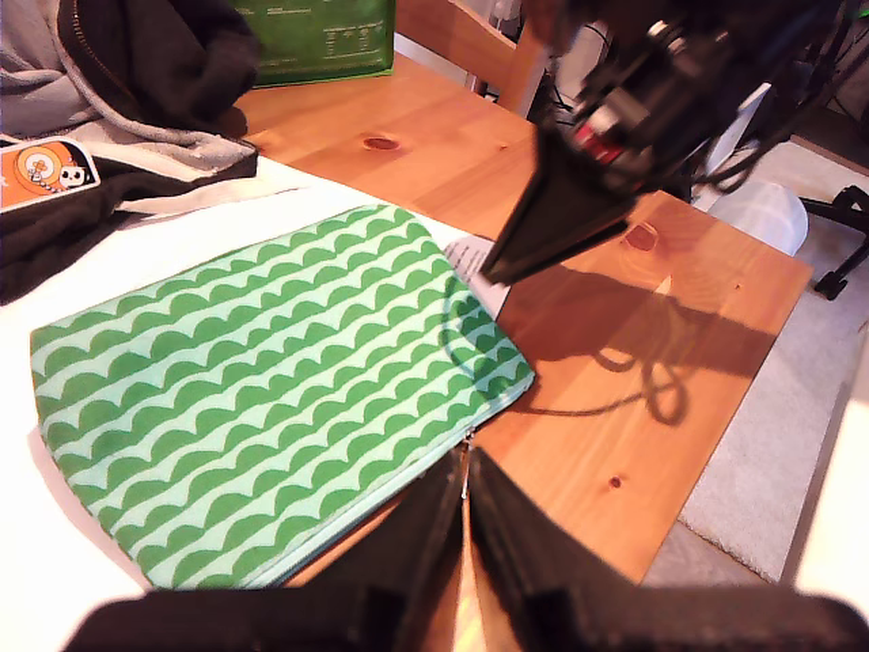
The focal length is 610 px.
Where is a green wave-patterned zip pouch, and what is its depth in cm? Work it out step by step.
Position in the image: (260, 368)
Endpoints: (87, 509), (436, 244)
Apparent size = √((436 - 87)² + (509 - 244)²) = 438 px
Physical size ≈ 21.8 cm
Distance = focal length · physical size / apparent size = 610 · 21.8 / 438 = 30.4 cm
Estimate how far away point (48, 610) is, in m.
0.239
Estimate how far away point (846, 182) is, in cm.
245.3
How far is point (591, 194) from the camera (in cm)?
28.7
